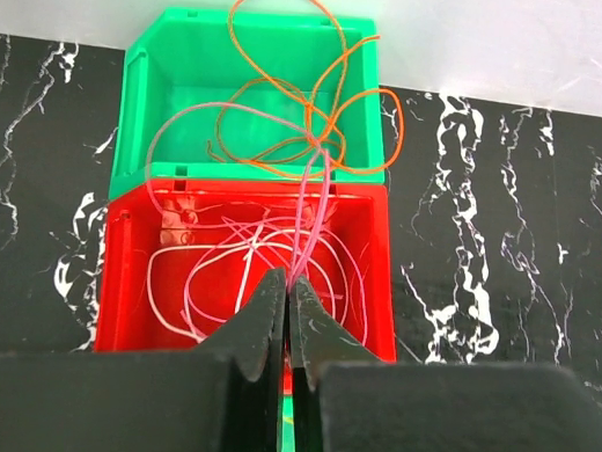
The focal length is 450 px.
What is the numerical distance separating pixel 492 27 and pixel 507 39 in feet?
0.062

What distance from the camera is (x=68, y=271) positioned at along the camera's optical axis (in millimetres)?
319

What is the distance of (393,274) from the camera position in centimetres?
34.4

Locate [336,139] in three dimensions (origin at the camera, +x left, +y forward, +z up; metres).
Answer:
(-0.025, 0.326, 0.062)

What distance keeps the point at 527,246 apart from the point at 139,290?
0.297 meters

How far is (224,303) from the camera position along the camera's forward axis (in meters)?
0.322

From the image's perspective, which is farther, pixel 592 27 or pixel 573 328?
pixel 573 328

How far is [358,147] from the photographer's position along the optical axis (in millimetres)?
295

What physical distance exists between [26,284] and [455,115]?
36.1 centimetres

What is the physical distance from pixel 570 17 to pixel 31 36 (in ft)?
1.328

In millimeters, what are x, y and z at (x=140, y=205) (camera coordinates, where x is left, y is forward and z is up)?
(101, 283, 13)

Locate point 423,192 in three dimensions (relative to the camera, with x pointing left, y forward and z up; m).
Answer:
(-0.098, 0.365, 0.027)

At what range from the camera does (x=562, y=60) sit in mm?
339

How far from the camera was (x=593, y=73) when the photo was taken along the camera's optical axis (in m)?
0.350

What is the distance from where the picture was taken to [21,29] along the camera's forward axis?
35.7 cm

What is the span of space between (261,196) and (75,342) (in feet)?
0.548

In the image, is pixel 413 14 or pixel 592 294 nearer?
pixel 413 14

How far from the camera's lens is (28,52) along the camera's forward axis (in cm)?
36.1

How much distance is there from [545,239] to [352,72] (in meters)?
0.207

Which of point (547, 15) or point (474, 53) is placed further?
point (474, 53)

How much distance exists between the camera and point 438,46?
0.337 metres

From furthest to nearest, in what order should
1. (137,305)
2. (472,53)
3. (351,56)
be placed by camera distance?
(472,53)
(351,56)
(137,305)

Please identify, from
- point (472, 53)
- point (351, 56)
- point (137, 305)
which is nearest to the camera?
point (137, 305)
